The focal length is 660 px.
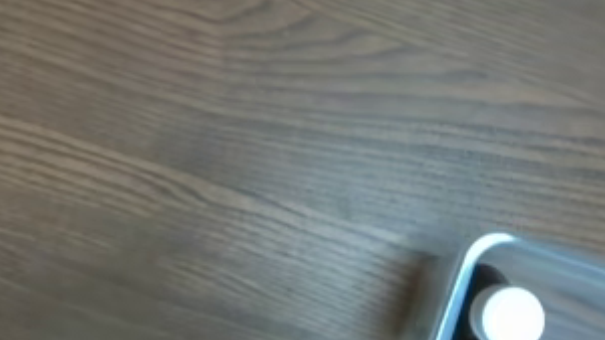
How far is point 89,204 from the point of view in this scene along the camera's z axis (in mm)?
396

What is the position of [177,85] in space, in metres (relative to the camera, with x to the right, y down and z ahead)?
(-0.077, -0.052, 0.411)

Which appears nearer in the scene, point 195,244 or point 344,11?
point 195,244

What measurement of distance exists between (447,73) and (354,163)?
0.277ft

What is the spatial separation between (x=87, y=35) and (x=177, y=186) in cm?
10.9

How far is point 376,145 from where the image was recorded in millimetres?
417

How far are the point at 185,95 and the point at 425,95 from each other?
15.1 centimetres

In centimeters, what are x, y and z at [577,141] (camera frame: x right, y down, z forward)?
(17.9, -1.8, 42.9)

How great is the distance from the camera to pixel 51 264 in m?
0.389

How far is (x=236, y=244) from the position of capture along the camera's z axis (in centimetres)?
40.0

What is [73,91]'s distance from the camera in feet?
1.326

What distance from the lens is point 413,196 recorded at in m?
0.415

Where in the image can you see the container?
(435, 338)

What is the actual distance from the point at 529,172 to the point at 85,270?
0.286 meters

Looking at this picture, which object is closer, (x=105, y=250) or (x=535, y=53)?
(x=105, y=250)

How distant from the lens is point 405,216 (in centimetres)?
41.2

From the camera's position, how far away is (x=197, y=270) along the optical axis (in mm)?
396
